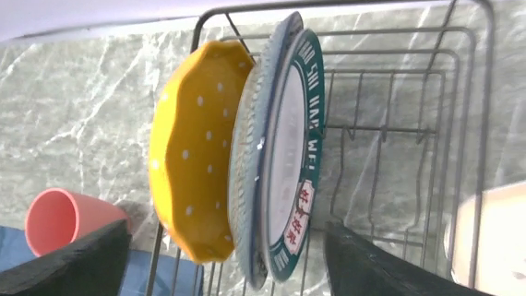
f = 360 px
Would the part of the rack seen at (x=408, y=76) be in the half of this photo touching the neighbouring image if the neighbour went on the right?
(A) yes
(B) no

A

If the robot shifts sideways to the camera's right, does it go toward or away from the pink cup?
(A) toward
(B) away from

B

